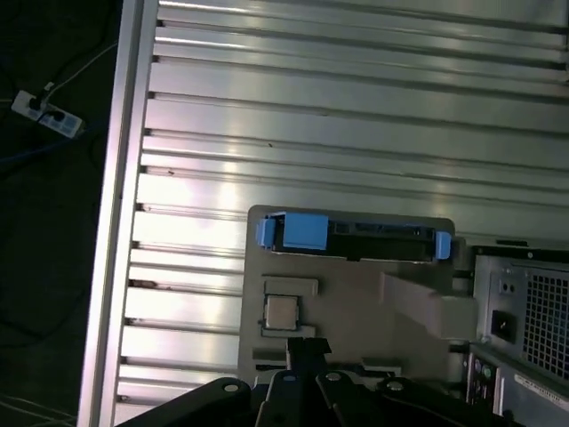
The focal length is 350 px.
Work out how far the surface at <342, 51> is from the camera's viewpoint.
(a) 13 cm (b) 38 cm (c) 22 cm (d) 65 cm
(b)
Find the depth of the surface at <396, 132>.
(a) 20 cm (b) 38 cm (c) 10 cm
(b)
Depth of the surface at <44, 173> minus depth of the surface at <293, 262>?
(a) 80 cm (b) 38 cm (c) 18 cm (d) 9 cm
(a)
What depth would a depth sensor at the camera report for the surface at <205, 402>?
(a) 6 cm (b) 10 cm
(b)
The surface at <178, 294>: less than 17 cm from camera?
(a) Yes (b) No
(b)
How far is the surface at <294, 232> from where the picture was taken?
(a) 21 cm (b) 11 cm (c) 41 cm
(a)
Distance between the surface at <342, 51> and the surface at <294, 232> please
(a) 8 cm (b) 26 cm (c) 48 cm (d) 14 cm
(b)
